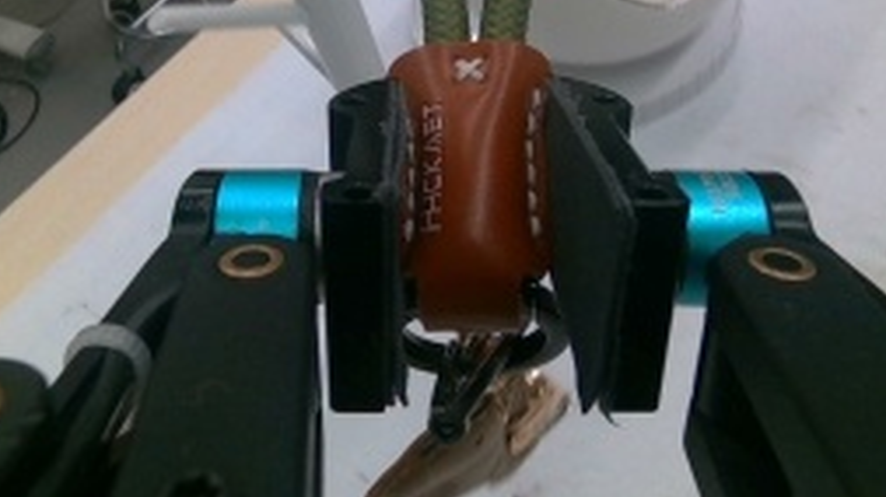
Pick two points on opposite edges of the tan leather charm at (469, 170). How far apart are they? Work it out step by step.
True size: about 3.8 cm
Edge pixels: (469, 43), (469, 330)
Size in pixels = 330 - 43 = 287 px
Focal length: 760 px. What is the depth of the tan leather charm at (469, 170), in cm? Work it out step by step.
Distance from the camera = focal length * true size / size in pixels = 760 * 3.8 / 287 = 10.1 cm
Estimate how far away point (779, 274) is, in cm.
7.2
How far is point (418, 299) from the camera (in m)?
0.094
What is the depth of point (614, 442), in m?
0.270
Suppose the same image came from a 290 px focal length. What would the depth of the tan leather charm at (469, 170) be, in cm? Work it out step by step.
Distance from the camera = focal length * true size / size in pixels = 290 * 3.8 / 287 = 3.8 cm
